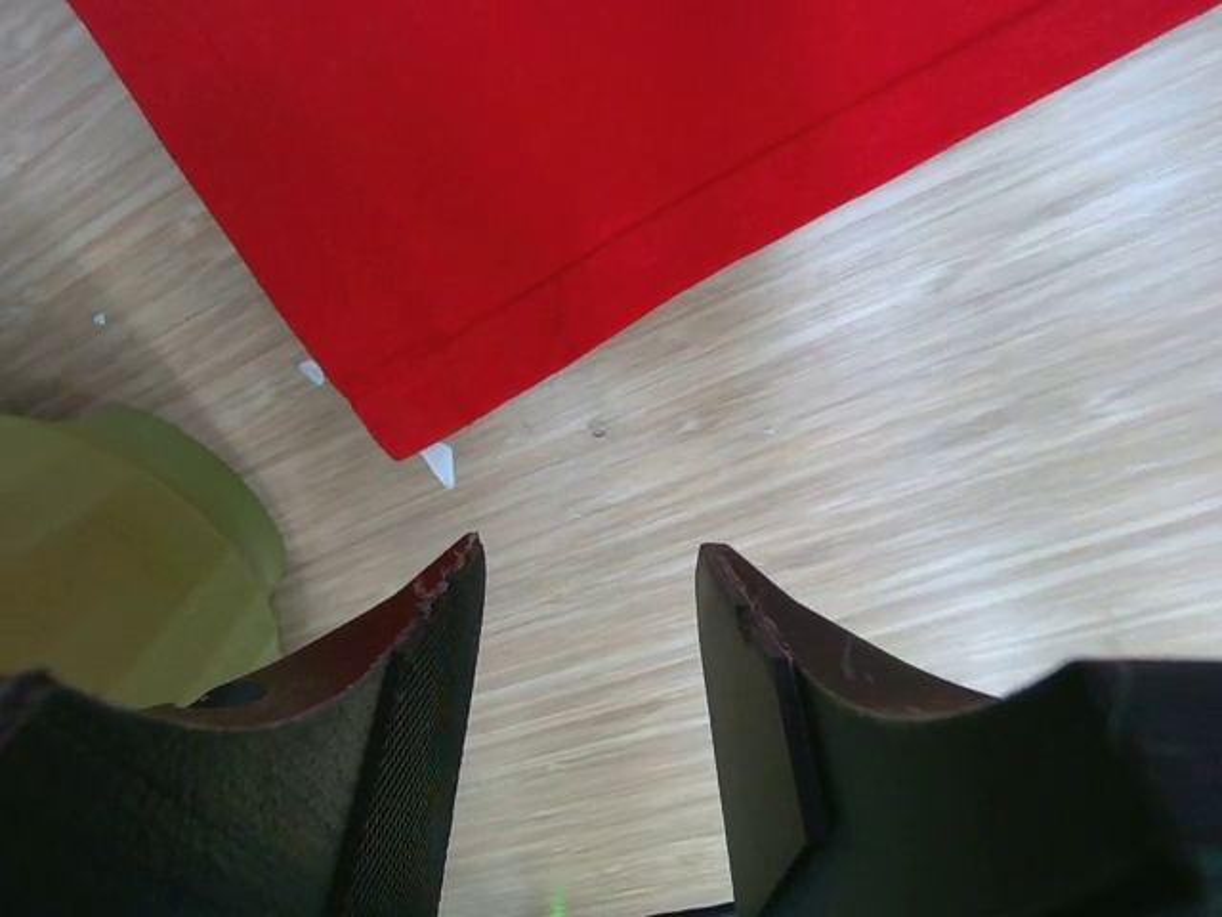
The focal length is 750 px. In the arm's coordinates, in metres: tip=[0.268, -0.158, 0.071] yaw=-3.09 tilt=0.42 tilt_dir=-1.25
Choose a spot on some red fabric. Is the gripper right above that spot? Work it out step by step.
Red fabric: at (461, 186)
Where the gripper would land: (623, 433)
Offset right in the picture ≈ -0.038 m
Offset up in the picture ≈ 0.063 m
Picture right, in the arm's axes = (cos(yaw), sin(yaw)) = (cos(-3.09), sin(-3.09)) = (-0.999, -0.052)
Picture up, in the arm's axes = (-sin(yaw), cos(yaw)) = (0.052, -0.999)
Move = offset right × picture right + offset up × picture up = -0.038 × (-0.999, -0.052) + 0.063 × (0.052, -0.999) = (0.041, -0.061) m
Target = tip + move = (0.268, -0.158) + (0.041, -0.061) = (0.309, -0.219) m
Distance to move = √(0.041² + (-0.061)²) = 0.073 m
Lined up (within 0.02 m)? 0.073 ≥ 0.02, so no
